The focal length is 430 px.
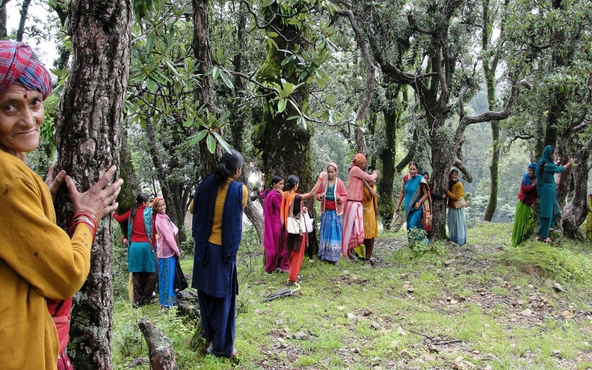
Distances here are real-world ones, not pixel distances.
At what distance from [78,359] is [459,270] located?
6940 millimetres

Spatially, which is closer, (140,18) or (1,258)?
(1,258)

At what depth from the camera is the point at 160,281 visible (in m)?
6.70

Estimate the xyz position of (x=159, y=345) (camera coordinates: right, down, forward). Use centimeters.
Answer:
(-98, 115, 312)

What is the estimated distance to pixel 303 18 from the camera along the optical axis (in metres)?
3.63

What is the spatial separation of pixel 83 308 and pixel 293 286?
5081mm

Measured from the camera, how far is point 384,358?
4.43 m

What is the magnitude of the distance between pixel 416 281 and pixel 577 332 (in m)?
2.47

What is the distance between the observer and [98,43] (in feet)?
7.29

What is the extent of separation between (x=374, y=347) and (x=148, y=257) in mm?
4187

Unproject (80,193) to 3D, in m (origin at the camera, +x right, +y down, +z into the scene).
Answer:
(-1.02, 0.04, 2.05)

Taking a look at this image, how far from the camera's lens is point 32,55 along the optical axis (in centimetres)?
171

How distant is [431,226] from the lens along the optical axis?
9.62 m

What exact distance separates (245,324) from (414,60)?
28.5 ft

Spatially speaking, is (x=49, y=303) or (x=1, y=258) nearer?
(x=1, y=258)

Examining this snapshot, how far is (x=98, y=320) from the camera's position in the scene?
224 centimetres

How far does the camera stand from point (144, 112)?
12.3ft

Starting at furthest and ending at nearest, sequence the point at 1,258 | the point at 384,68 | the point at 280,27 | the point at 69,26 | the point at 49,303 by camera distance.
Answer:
the point at 384,68, the point at 280,27, the point at 69,26, the point at 49,303, the point at 1,258

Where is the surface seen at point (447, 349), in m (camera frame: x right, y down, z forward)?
(1.65, 1.79, 4.72)

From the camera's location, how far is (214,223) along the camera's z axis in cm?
411

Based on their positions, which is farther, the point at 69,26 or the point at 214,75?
the point at 214,75

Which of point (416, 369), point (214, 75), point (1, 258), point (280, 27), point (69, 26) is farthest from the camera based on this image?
point (280, 27)

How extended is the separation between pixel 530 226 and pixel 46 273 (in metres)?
9.96
